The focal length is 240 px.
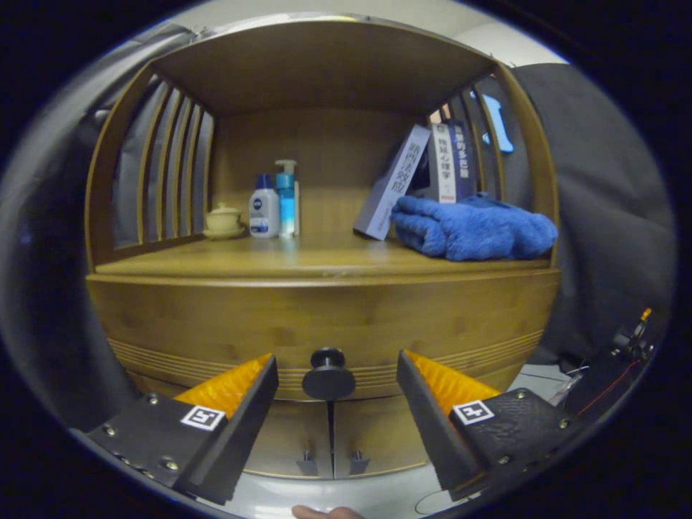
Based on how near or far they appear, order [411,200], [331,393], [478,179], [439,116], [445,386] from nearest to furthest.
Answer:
[445,386], [331,393], [411,200], [478,179], [439,116]

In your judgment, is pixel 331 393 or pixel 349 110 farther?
pixel 349 110

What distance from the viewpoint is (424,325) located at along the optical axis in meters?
0.176

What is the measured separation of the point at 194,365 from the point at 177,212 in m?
0.312

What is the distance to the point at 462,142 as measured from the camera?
335 mm

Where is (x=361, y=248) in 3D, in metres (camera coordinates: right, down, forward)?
(0.018, -0.015, 0.275)

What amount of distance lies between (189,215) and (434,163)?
1.515 ft

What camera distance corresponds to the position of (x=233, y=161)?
0.454 meters

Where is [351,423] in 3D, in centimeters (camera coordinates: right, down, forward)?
(0.8, 19.6, 19.0)

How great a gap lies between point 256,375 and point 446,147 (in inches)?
17.22

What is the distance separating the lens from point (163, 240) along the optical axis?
293 mm

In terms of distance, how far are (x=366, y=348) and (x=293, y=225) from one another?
343 mm

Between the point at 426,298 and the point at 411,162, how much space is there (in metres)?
0.284

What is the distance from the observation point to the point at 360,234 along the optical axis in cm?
45.8

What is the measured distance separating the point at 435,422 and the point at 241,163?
1.895 ft

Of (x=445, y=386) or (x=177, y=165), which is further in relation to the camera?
(x=177, y=165)

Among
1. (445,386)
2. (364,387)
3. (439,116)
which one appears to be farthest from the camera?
(439,116)

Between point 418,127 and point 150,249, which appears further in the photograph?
point 418,127

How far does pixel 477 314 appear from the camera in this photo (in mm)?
181

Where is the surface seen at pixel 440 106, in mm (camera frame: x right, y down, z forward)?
(221, -408, 400)

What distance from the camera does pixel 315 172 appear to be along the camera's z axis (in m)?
0.488

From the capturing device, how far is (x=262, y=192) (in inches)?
15.55

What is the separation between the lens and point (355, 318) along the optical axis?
16.8cm
